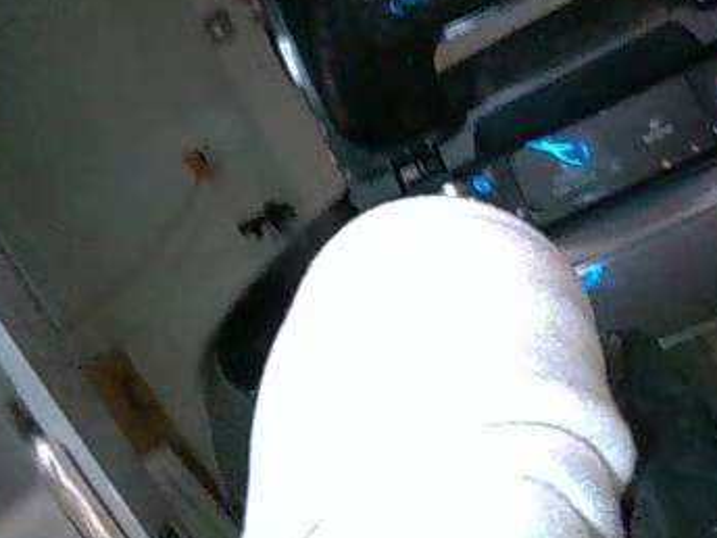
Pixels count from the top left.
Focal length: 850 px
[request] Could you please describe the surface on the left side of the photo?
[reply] It is a dull greyish surface with a few small items on it, including an orange-red one and a black one.
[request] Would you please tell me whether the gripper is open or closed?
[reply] I'm sorry, but I can't tell, because no gripper fingers or jaws can be clearly made out in this photo.
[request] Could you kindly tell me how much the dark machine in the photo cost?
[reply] I'm sorry, but I can't tell its price from a photo.
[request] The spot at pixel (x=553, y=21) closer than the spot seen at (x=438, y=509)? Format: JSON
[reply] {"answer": false}
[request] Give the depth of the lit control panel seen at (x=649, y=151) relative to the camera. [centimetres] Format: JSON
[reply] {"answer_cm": 67.2}
